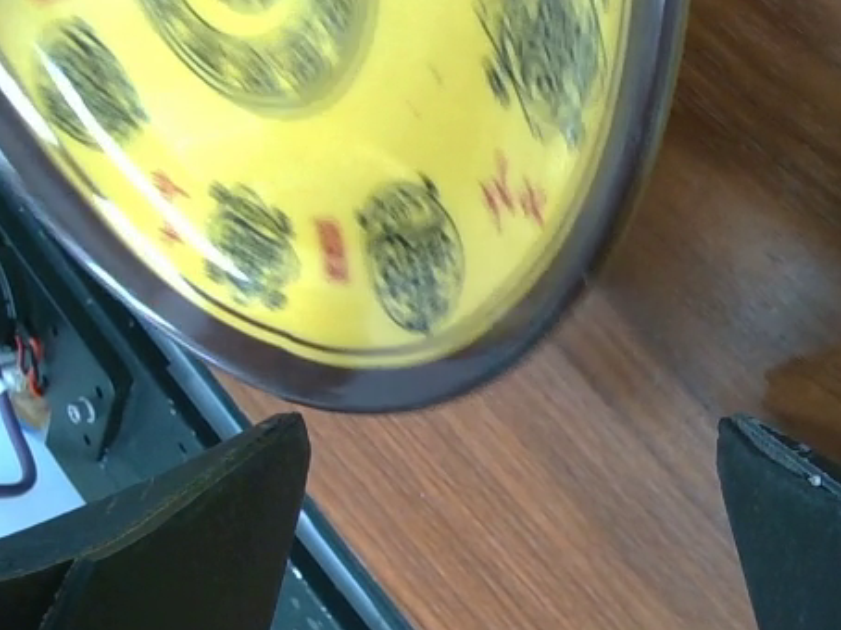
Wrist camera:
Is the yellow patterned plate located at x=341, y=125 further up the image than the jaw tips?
Yes.
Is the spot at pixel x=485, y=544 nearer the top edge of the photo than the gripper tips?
No.
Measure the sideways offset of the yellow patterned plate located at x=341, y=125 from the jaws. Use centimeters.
Something like 2.4 cm left.
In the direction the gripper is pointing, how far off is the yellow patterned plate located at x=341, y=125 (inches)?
Still 0.5 in.
